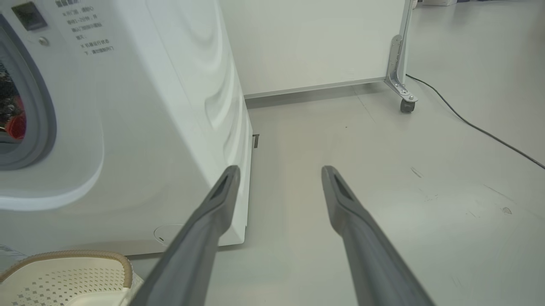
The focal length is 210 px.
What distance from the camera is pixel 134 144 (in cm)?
25.0

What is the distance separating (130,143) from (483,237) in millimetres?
612

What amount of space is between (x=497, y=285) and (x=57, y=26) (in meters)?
0.667

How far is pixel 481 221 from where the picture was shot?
0.403m

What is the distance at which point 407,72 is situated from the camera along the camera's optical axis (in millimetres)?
947

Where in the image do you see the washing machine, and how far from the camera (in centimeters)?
(141, 127), 23.5 centimeters

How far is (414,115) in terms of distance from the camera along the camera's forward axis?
699mm

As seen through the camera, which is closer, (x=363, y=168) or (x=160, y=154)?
(x=160, y=154)

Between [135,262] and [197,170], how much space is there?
1.071 feet

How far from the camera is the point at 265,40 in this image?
713 millimetres

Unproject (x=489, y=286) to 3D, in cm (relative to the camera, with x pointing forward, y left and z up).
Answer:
(32.2, -36.1, -19.3)

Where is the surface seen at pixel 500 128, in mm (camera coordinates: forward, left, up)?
(583, -681, 123)

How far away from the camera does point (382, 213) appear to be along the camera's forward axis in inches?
17.99

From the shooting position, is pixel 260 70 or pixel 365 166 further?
pixel 260 70

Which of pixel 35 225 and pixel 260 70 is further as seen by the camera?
pixel 260 70

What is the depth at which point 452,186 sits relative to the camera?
18.66 inches

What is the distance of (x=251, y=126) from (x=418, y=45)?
46.96 inches

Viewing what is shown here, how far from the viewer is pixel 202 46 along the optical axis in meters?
0.357
